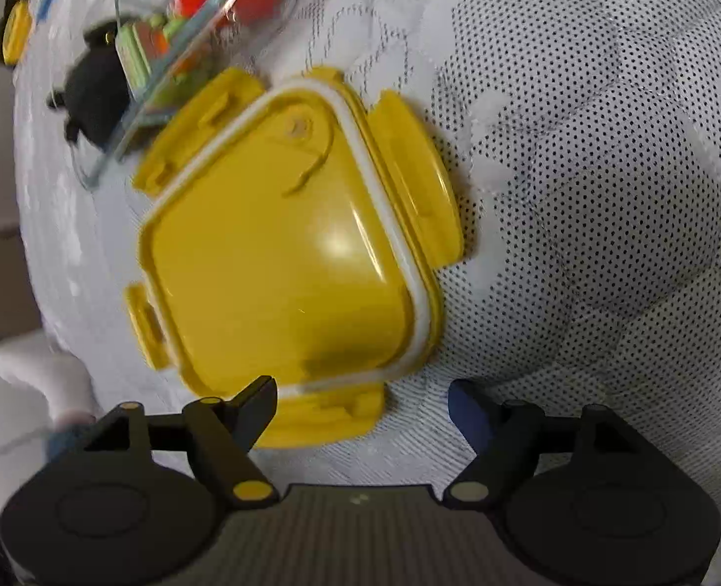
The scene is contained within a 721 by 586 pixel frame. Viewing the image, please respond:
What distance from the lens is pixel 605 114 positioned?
0.300 feet

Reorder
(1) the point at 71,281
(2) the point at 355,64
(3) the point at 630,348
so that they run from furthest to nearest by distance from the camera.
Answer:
(1) the point at 71,281, (2) the point at 355,64, (3) the point at 630,348

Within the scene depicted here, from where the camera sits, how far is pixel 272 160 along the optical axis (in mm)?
153

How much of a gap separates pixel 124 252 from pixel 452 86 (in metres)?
0.263

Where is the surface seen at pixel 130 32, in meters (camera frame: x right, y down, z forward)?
(-0.121, -0.138, 0.129)

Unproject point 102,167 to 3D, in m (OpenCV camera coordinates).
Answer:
(-0.150, -0.074, 0.167)

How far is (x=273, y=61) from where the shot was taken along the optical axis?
147 mm

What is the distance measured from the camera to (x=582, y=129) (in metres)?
0.097

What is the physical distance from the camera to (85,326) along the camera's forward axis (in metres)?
0.337

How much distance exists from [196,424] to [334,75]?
13.5 centimetres

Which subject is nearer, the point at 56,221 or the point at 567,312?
the point at 567,312

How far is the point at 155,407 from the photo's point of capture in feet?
0.912

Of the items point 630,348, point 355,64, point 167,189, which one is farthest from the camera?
point 167,189

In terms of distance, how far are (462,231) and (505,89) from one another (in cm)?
5.3

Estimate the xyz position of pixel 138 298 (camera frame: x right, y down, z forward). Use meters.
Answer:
(-0.154, 0.004, 0.224)

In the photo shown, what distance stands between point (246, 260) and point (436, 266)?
9.4cm

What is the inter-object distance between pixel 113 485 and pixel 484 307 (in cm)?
12.3

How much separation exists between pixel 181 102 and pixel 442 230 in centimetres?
15.0

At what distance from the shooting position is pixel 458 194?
0.123m

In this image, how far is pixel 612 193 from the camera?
0.098 m

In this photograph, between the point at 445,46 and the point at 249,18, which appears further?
the point at 249,18

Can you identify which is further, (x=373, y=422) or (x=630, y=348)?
(x=373, y=422)

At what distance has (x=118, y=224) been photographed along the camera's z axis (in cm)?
24.8
